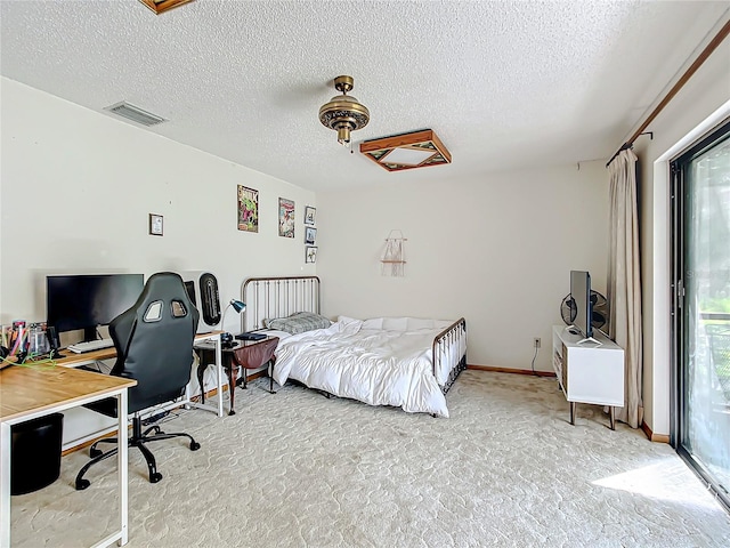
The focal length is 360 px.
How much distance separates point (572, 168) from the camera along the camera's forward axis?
4.11 meters

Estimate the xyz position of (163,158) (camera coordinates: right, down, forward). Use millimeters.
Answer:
(-1770, -1018, 3203)

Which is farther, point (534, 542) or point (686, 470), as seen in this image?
point (686, 470)

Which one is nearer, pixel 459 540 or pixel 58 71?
pixel 459 540

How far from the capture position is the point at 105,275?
2537 mm

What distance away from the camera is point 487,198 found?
449cm

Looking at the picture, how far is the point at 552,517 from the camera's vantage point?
1822 millimetres

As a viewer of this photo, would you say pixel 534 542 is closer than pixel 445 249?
Yes

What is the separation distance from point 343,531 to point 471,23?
2.49m

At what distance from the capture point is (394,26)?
5.74ft

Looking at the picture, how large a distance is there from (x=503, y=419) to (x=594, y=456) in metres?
0.70

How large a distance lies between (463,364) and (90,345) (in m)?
3.72

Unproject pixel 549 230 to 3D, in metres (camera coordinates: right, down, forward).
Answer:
(2.14, -0.51, 4.23)

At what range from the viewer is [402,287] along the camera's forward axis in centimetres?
496

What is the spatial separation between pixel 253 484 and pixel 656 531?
207 cm

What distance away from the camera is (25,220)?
2.33 m

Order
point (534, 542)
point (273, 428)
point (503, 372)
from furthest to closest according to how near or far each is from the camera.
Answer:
point (503, 372), point (273, 428), point (534, 542)

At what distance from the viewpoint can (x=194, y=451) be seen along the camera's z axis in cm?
250

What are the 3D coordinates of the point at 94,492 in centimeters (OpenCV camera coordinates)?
(-153, 124, 206)

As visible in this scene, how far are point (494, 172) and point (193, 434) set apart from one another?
4123mm

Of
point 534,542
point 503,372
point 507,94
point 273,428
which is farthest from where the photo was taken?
point 503,372

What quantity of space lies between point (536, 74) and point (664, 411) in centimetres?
245

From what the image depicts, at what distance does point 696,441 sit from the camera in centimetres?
230
